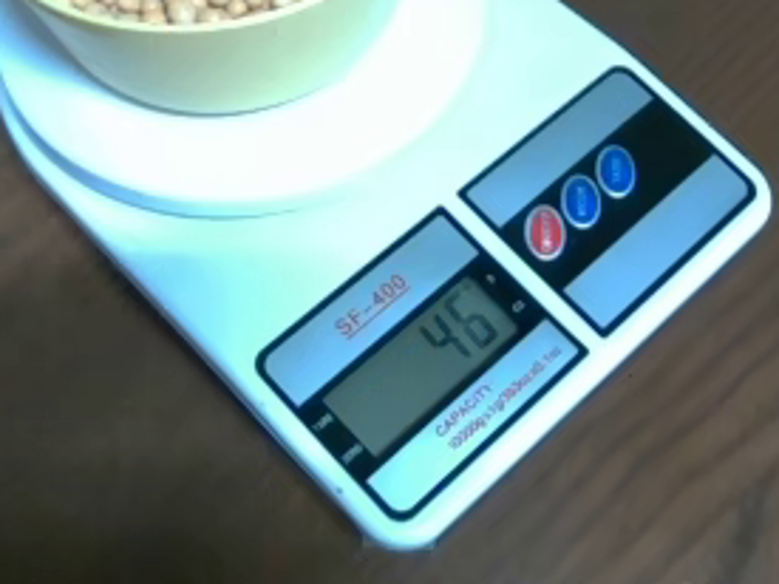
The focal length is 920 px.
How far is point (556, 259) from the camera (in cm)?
24.5
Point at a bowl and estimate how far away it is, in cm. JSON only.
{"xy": [236, 66], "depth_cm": 21.3}
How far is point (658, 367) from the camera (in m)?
0.250
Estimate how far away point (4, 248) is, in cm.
26.8
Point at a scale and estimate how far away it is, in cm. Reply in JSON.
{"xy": [423, 239], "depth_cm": 24.4}
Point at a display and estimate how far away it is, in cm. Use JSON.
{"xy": [454, 335], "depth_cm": 23.5}
